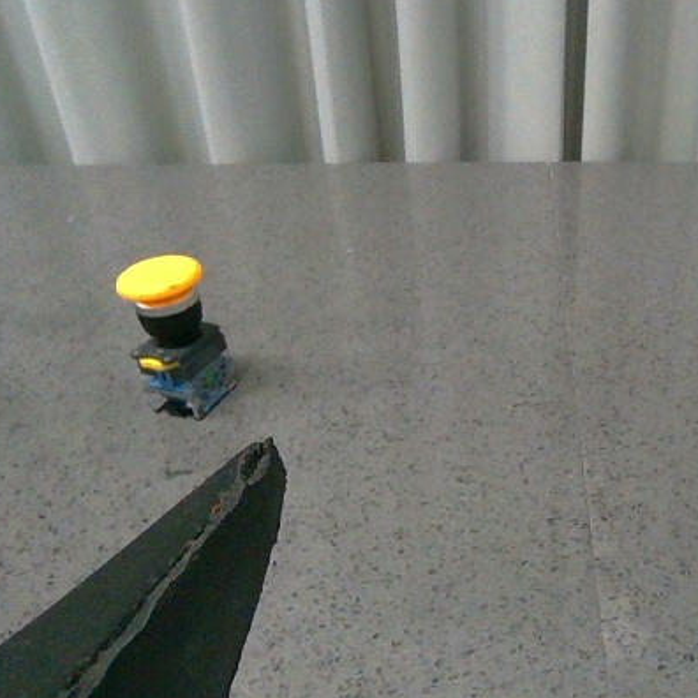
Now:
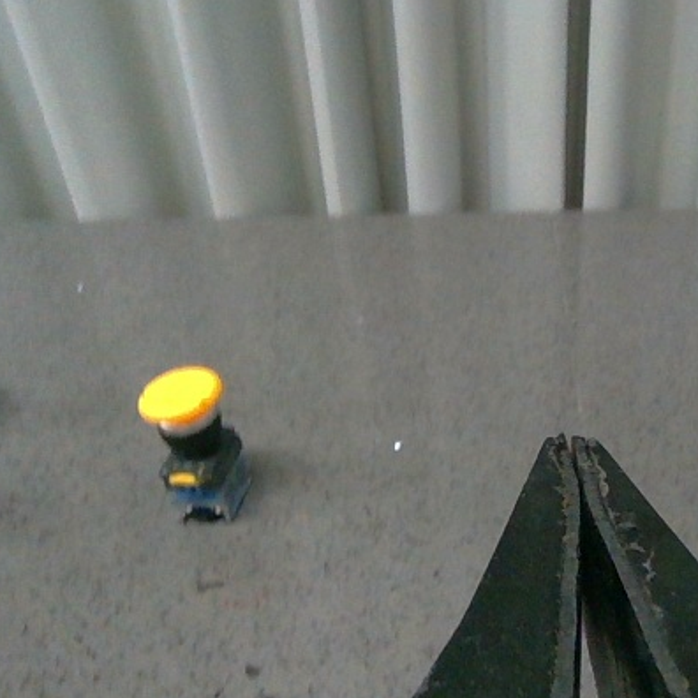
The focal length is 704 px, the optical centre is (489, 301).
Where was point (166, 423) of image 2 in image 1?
[143, 304]
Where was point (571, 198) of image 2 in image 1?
[570, 151]
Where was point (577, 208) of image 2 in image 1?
[575, 160]
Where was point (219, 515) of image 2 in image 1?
[190, 409]
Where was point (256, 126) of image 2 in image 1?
[254, 71]
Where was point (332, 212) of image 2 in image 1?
[328, 160]
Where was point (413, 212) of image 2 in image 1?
[410, 160]
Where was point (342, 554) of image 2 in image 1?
[316, 447]
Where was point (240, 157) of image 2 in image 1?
[237, 103]
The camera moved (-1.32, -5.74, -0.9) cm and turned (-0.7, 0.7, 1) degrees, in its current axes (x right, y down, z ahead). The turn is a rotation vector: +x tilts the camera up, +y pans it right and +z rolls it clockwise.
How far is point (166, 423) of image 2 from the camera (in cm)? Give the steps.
In image 1: (143, 304)
Lens distortion: small
Without the rotation = (143, 304) rotated by (0.7, -0.7, -1) degrees = (132, 302)
Disparity in y = 302 − 423 = -121 px
Pixels from centre = 302 − 301 = 1 px
Depth = (focal length × move down − pixels from centre × move ahead) ÷ disparity = (704 × (-5.74) − 1 × (-0.9)) ÷ (-121) = (-4040.96 − (-0.9)) ÷ (-121) = -4040.06 ÷ (-121) = 33.4 cm
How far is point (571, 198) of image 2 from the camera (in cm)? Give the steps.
In image 1: (570, 151)
Lens distortion: small
Without the rotation = (570, 151) rotated by (0.7, -0.7, -1) degrees = (559, 141)
Disparity in y = 141 − 198 = -57 px
Pixels from centre = 141 − 301 = -160 px
Depth = (focal length × move down − pixels from centre × move ahead) ÷ disparity = (704 × (-5.74) − (-160) × (-0.9)) ÷ (-57) = (-4040.96 − 144) ÷ (-57) = -4184.96 ÷ (-57) = 73.4 cm
